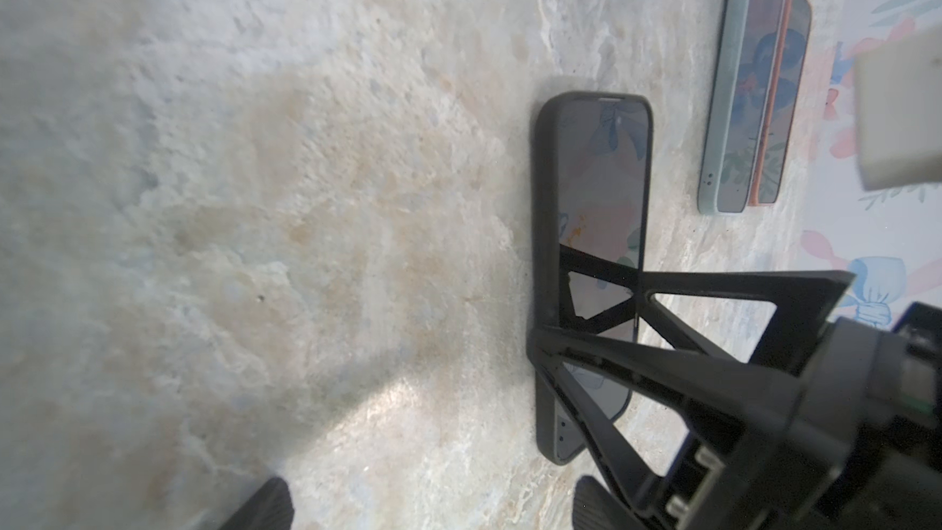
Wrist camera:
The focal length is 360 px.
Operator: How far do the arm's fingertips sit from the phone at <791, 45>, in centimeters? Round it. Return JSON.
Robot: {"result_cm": 41}
